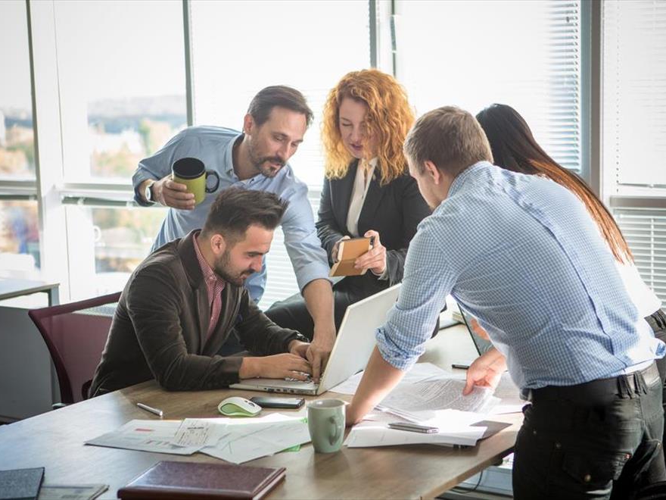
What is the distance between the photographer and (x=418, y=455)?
76.6 inches

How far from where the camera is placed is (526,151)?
2368 mm

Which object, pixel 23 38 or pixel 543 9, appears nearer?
pixel 543 9

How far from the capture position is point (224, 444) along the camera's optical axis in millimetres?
2016

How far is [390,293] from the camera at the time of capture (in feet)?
8.75

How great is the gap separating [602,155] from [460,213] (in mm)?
2198

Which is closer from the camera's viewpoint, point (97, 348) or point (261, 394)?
point (261, 394)

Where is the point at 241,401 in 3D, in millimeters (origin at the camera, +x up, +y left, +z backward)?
(-381, 230, -2273)

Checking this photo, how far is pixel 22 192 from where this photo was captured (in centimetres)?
559

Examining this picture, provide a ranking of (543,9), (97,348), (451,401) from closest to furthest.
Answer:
(451,401)
(97,348)
(543,9)

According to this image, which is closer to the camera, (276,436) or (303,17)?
(276,436)

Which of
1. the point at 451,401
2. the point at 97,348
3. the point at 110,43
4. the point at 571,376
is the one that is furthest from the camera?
the point at 110,43

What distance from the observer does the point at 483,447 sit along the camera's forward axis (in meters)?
2.01

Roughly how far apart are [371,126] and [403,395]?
52.2 inches

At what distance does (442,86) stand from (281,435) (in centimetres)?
249

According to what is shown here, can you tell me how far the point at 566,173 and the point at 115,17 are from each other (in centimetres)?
356

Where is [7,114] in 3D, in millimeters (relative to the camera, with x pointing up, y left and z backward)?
(840, 2014, -5586)

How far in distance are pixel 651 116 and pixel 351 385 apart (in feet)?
6.53

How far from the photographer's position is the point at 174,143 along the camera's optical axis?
3541 millimetres

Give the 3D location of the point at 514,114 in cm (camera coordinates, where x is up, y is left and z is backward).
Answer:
(37, -49, -242)

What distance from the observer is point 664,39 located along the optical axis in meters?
3.65

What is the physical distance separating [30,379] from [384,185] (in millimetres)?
2140

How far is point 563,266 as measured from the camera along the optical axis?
72.3 inches
